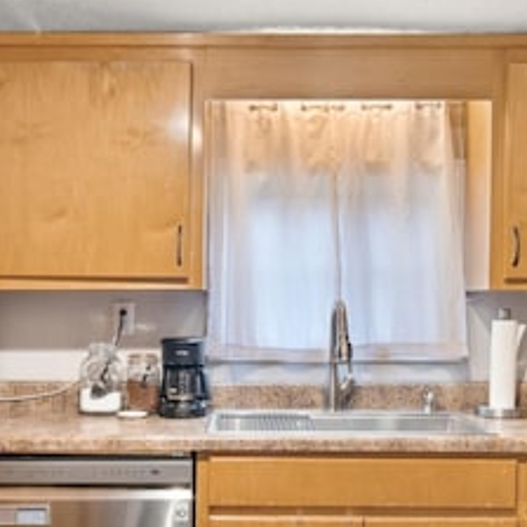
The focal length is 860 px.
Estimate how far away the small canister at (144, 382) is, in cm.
294.9
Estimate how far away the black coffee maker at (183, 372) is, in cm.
280.9
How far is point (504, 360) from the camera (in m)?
2.838
